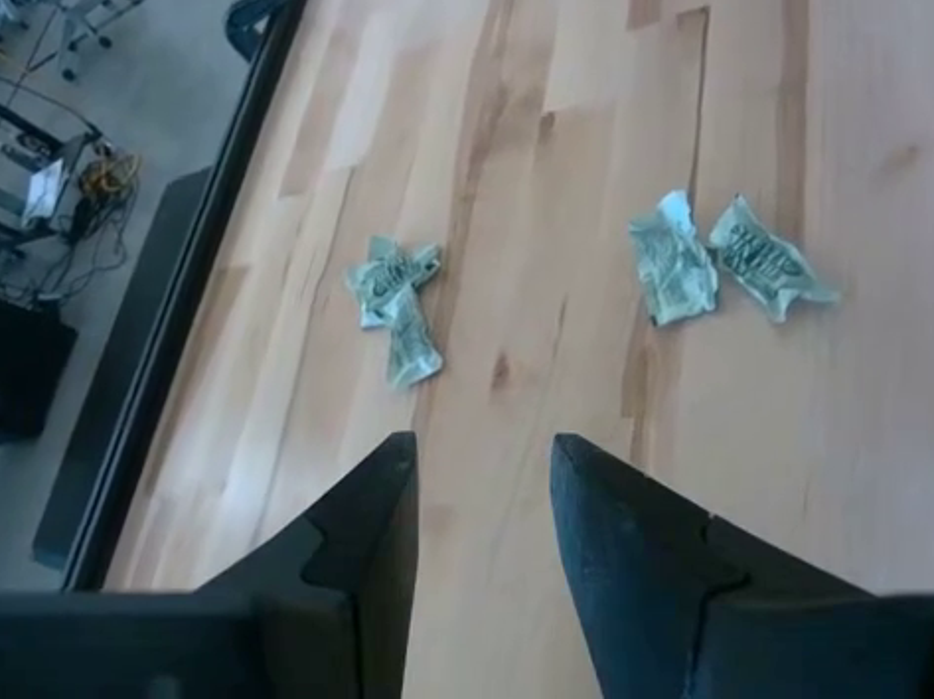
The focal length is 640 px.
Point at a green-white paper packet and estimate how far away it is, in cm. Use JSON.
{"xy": [759, 255], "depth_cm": 25.1}
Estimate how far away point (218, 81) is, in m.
2.674
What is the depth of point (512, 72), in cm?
38.5
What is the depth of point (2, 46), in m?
3.562
